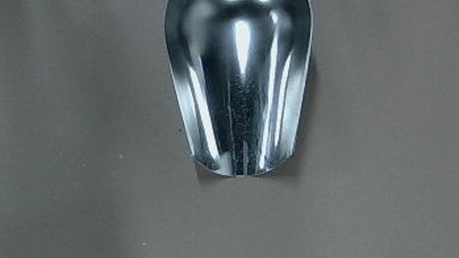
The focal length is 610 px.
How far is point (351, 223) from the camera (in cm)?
41.4
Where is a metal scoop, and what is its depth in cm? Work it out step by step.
Pixel: (238, 23)
Opposite edges: (167, 9), (309, 9)
Apparent size = 309 - 167 = 142 px
Physical size ≈ 9.2 cm
Distance from the camera = focal length · physical size / apparent size = 610 · 9.2 / 142 = 39.5 cm
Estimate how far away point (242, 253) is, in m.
0.418
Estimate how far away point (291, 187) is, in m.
0.420
